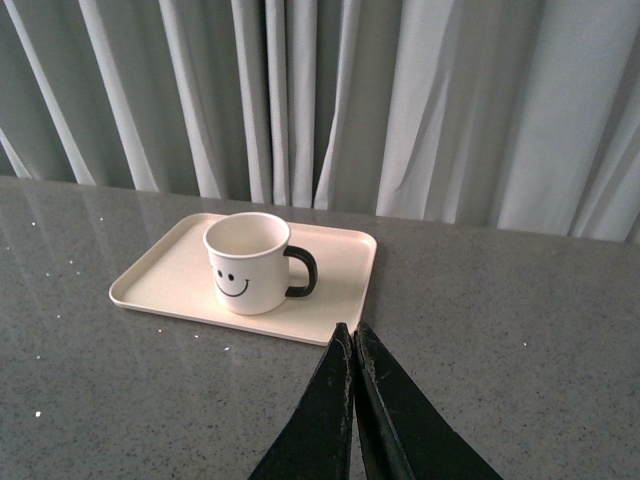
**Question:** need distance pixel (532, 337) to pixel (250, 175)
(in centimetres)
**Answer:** The distance is about 48.6 cm.

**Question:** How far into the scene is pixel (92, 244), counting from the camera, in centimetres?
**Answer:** 59.2 cm or so.

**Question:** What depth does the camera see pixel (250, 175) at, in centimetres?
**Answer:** That's 68.5 cm.

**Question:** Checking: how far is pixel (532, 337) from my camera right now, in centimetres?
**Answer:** It's roughly 42.8 cm from the lens.

